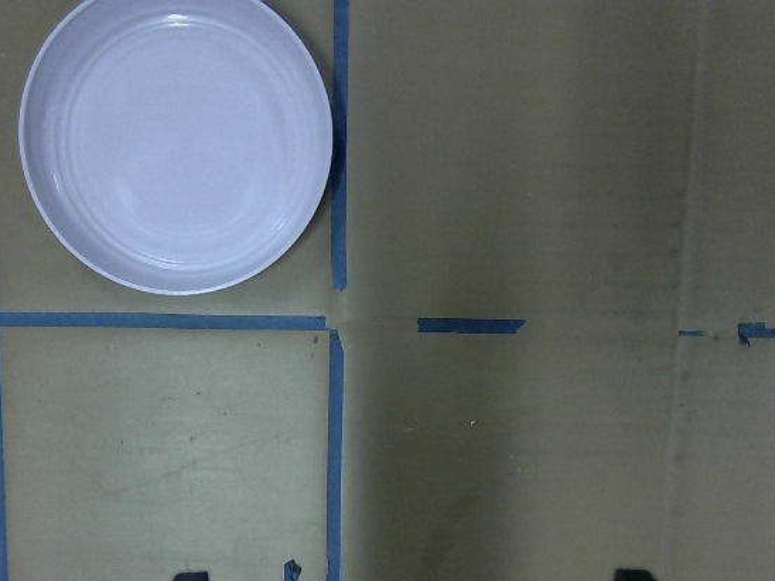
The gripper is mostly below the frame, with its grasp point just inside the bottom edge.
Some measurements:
sideways alignment to the lavender plate at column 178, row 142: 5 inches left
fingertips to the lavender plate at column 178, row 142 along approach axis: 12 inches
